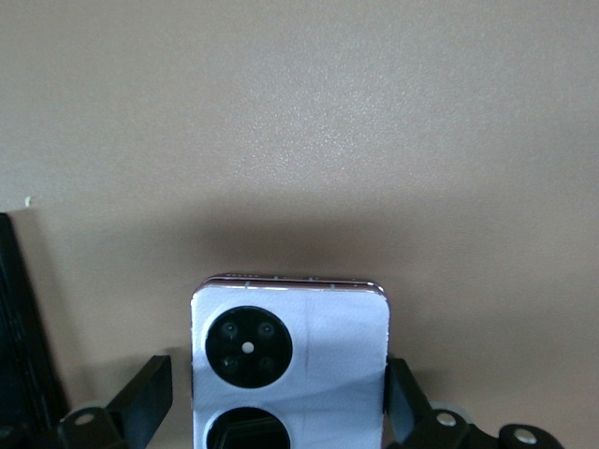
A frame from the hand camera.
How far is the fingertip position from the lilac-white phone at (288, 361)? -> 33 millimeters
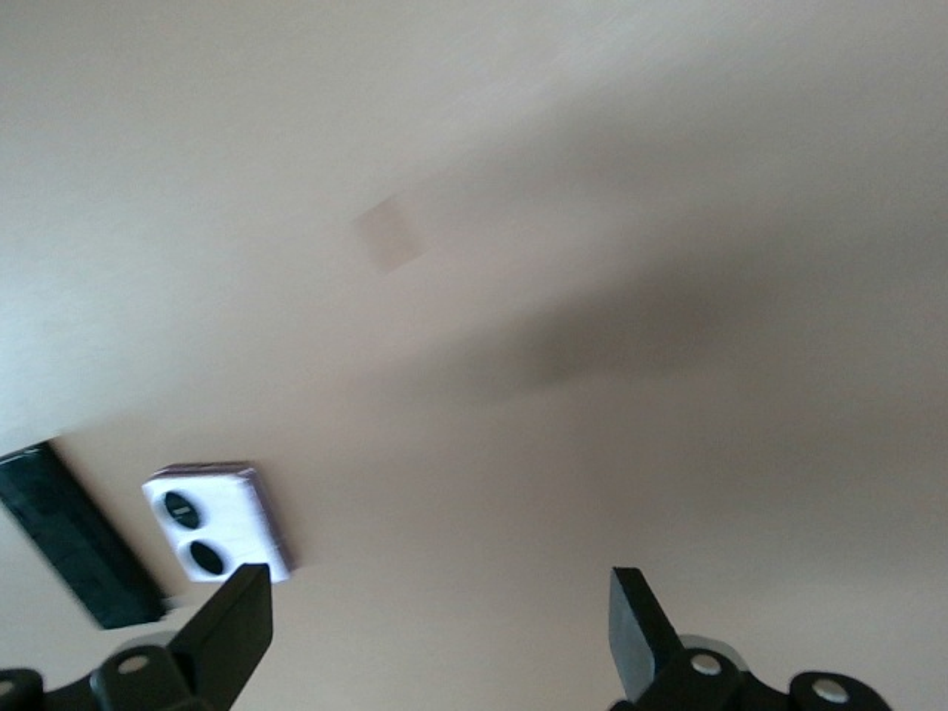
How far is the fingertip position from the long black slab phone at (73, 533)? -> 376 millimeters
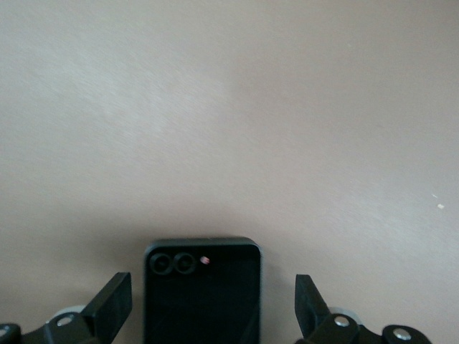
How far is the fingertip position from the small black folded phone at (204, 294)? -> 10 millimeters
